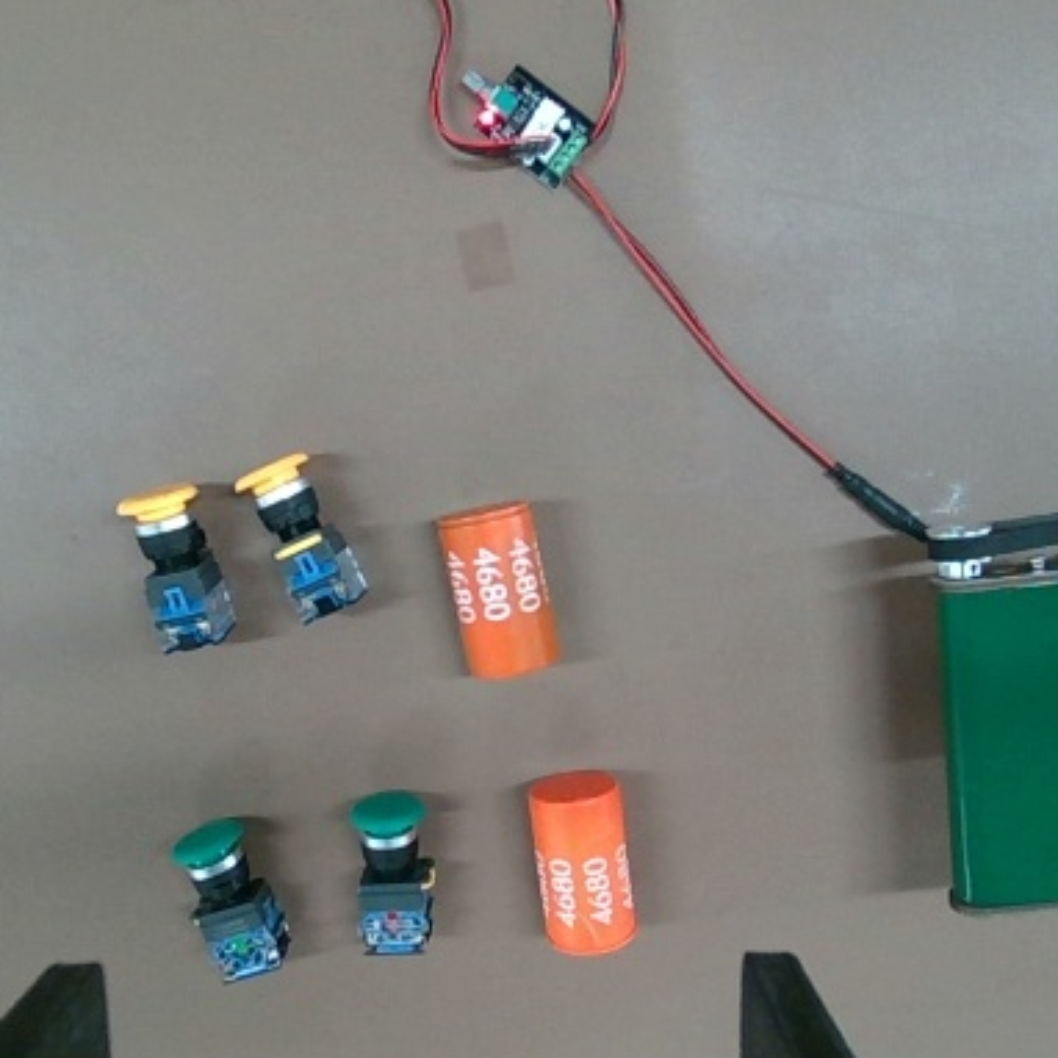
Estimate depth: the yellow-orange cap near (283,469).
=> roughly 20.2 inches
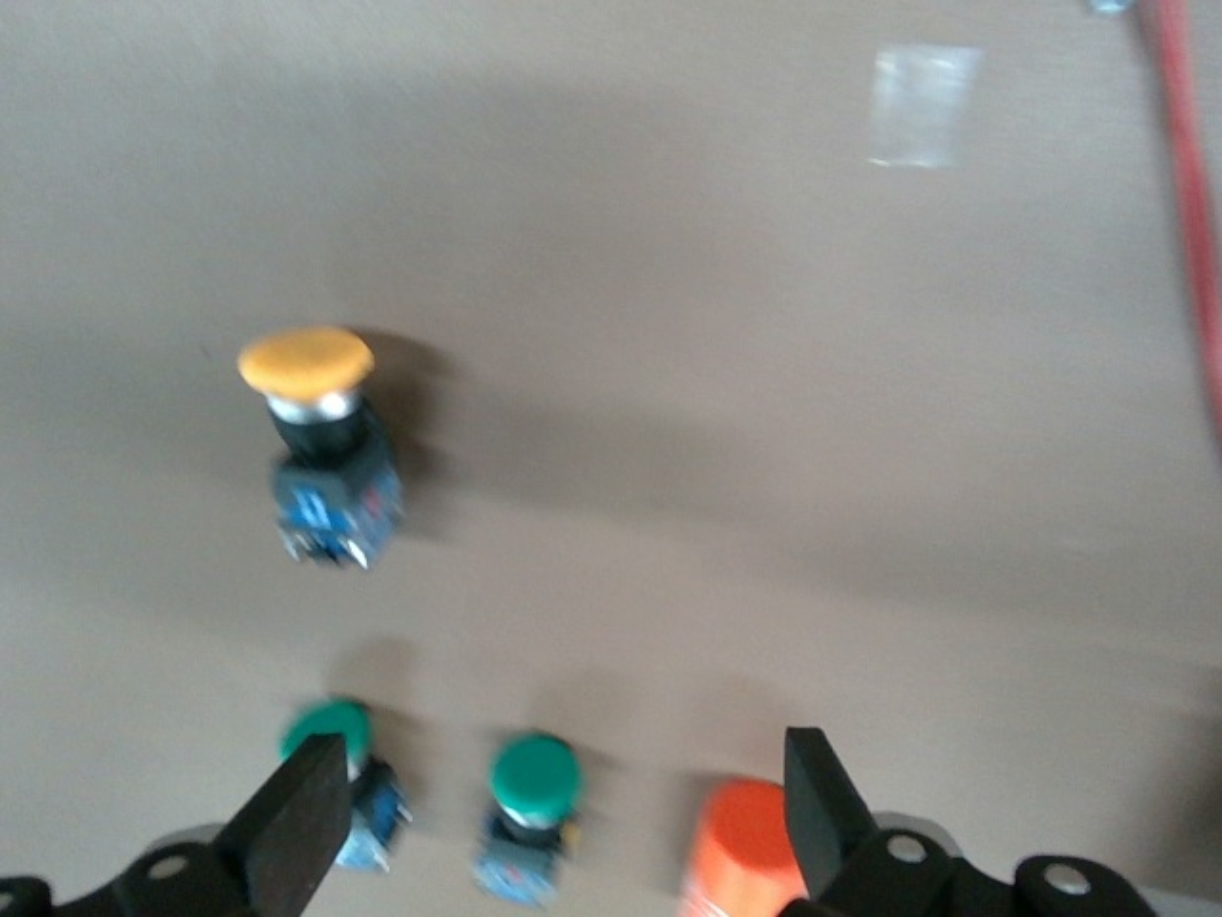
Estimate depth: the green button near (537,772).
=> roughly 12.3 inches
